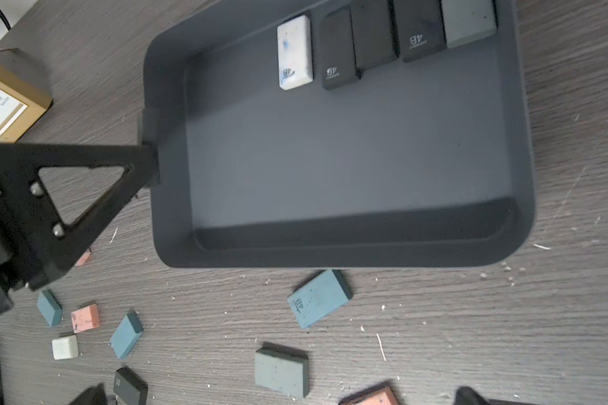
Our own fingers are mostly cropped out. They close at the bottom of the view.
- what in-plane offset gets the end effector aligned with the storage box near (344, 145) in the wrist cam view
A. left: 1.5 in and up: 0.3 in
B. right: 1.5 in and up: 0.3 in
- B. right: 1.5 in and up: 0.3 in
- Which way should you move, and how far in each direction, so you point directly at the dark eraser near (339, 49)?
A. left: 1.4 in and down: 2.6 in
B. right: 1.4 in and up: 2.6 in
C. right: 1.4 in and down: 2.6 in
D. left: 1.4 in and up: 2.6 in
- B. right: 1.4 in and up: 2.6 in
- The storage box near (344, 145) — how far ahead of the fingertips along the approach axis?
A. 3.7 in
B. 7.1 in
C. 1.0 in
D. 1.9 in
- B. 7.1 in
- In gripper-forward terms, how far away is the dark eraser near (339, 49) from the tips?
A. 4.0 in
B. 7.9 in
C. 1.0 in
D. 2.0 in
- B. 7.9 in
